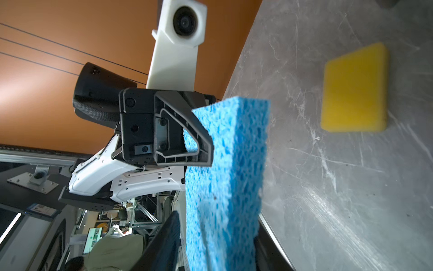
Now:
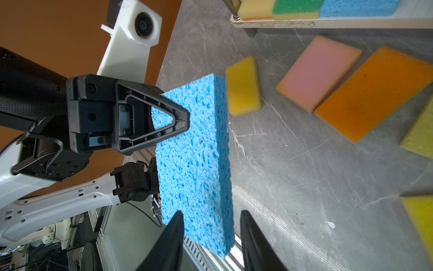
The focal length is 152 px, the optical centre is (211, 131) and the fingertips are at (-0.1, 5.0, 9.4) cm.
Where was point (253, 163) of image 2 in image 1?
[349, 207]
